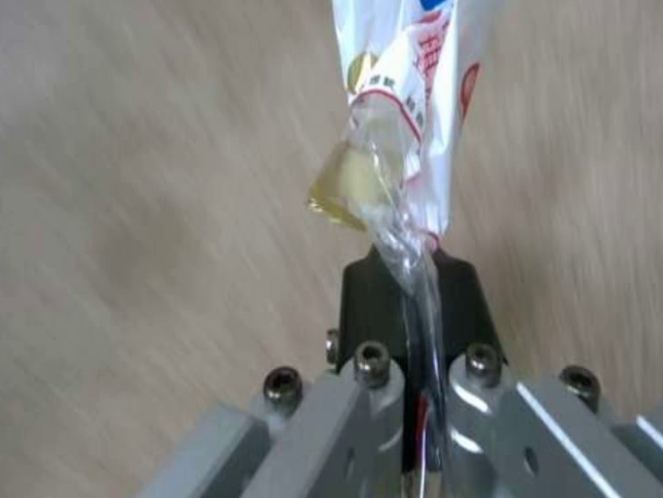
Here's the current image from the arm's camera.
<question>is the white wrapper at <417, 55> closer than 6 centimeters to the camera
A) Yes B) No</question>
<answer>B) No</answer>
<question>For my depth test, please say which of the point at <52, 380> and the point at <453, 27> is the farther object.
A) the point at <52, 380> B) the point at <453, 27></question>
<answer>A) the point at <52, 380></answer>
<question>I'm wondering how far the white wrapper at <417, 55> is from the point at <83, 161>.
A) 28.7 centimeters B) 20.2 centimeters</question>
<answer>A) 28.7 centimeters</answer>
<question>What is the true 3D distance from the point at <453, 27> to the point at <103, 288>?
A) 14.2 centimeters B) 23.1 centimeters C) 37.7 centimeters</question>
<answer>B) 23.1 centimeters</answer>
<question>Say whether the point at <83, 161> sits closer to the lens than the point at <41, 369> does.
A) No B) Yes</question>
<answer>A) No</answer>
